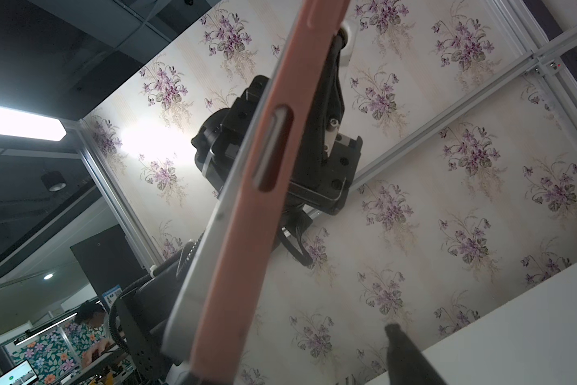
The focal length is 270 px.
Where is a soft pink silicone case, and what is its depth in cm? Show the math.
Location: (241, 265)
Edge pixels: (249, 151), (293, 165)
Size in the image = sqrt((293 - 249)^2 + (165 - 151)^2) = 46 px
Real size: about 1.1 cm
Distance from the camera = focal length * real size / size in the image = 270 * 1.1 / 46 = 6.5 cm
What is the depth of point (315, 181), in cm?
18.2
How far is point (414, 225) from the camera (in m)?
0.676
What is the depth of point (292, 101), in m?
0.072
